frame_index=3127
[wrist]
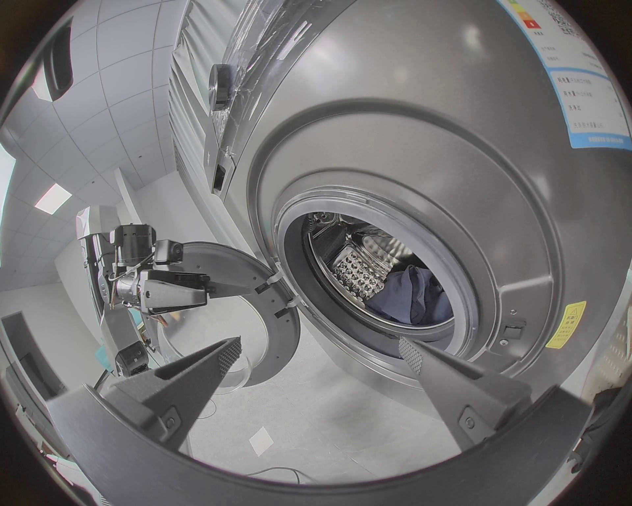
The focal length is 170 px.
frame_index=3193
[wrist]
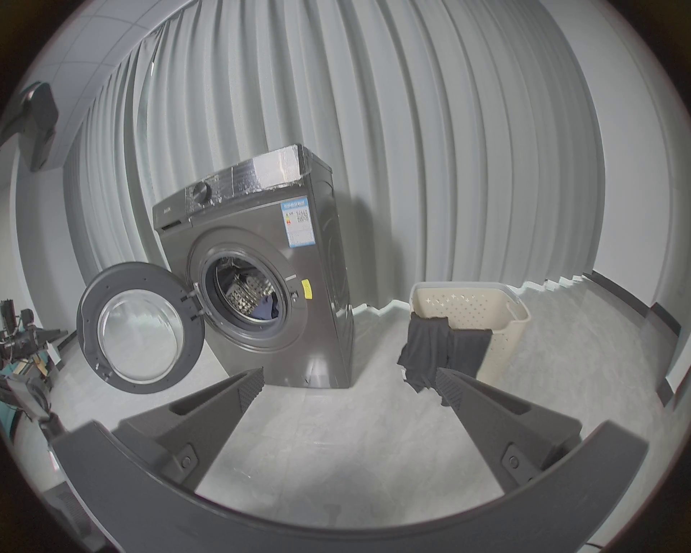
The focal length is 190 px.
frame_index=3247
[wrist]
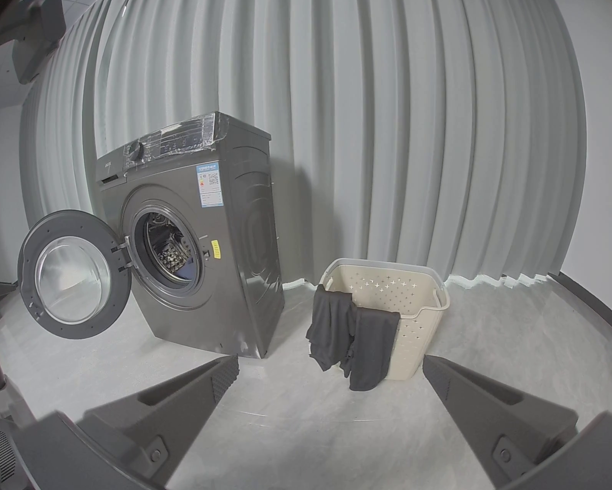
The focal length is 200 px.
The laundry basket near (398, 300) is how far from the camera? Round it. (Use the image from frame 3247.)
0.72 m.
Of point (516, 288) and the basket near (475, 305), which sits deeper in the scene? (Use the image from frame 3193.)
Point (516, 288).
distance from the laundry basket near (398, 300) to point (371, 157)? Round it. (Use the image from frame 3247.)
0.71 m.
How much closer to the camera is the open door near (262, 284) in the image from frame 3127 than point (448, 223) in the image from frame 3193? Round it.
0.56 m.
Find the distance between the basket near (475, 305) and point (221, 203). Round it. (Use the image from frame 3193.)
0.95 m.
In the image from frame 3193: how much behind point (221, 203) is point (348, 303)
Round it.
0.46 m.
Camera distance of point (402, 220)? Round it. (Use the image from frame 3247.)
1.05 m.
